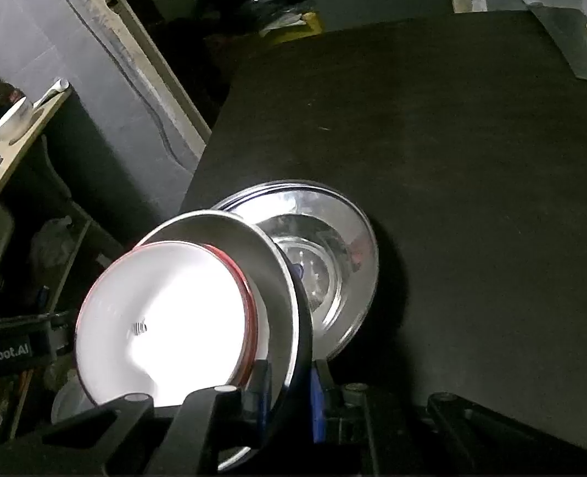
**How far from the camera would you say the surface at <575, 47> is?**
The camera sees the surface at <575, 47> at a depth of 337 mm.

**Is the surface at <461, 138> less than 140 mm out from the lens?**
No

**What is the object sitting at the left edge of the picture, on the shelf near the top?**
It looks like a white bowl, only partly in view.

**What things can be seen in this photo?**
White dish with red rim, metal bowls, dark table, gripper, shelf, grey wall

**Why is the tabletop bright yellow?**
The tabletop isn't bright yellow; it is dark, almost black.

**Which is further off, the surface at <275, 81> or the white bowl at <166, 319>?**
Of the surface at <275, 81> and the white bowl at <166, 319>, the one farther from the camera is the surface at <275, 81>.

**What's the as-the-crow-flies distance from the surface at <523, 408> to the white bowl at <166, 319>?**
The estimated distance from the white bowl at <166, 319> to the surface at <523, 408> is 193 mm.

